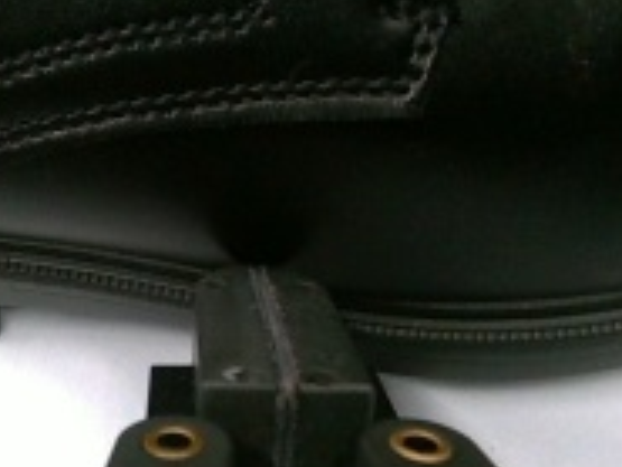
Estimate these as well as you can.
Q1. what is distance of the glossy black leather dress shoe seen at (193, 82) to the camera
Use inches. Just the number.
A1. 3.4

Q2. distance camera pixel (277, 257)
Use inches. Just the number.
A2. 3.5

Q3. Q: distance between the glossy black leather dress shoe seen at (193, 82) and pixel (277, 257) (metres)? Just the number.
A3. 0.023

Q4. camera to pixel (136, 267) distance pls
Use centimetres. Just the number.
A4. 9.3

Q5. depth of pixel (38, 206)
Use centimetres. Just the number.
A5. 9.8

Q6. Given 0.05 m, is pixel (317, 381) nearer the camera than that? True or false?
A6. false

